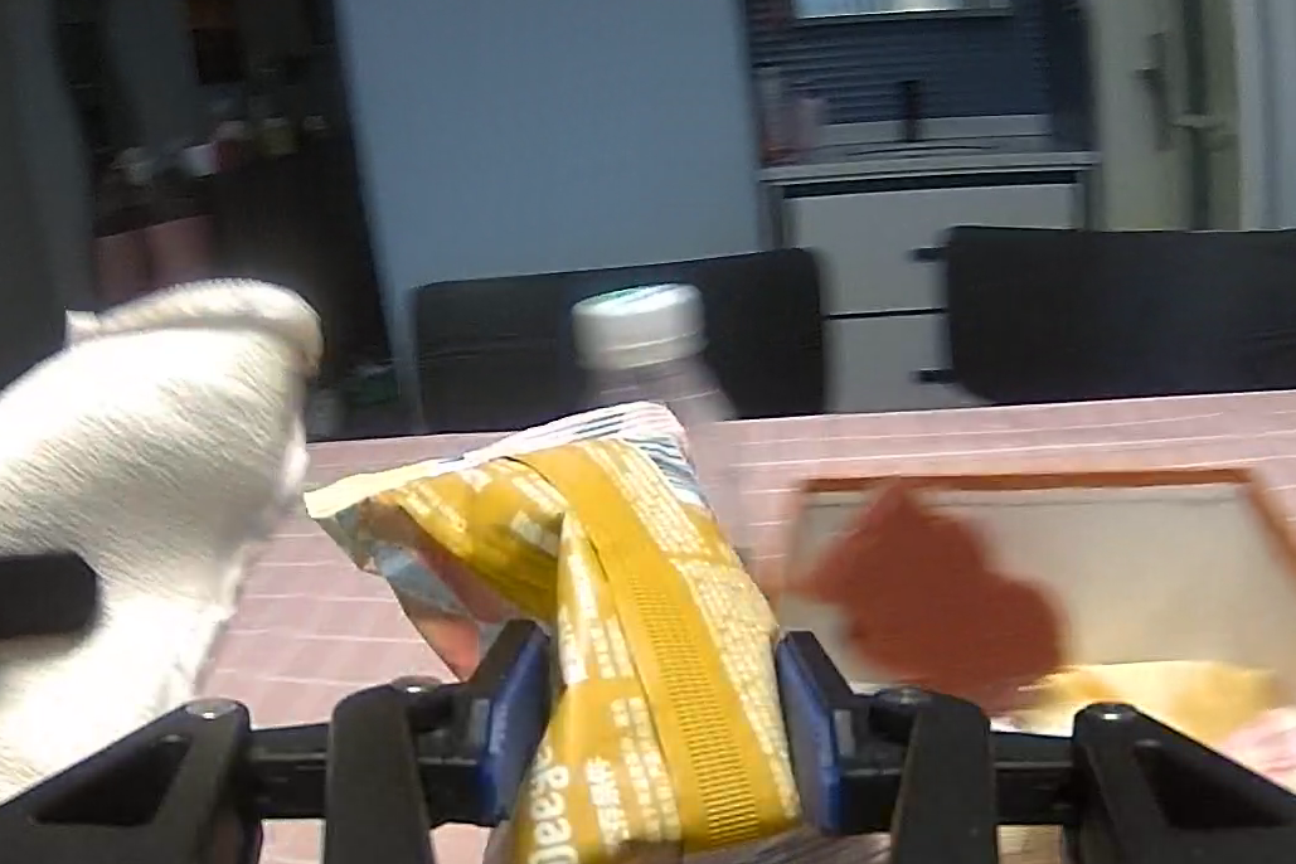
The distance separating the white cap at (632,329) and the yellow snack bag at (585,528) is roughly 17 centimetres.
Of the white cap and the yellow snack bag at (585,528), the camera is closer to the yellow snack bag.
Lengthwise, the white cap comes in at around 4 centimetres.
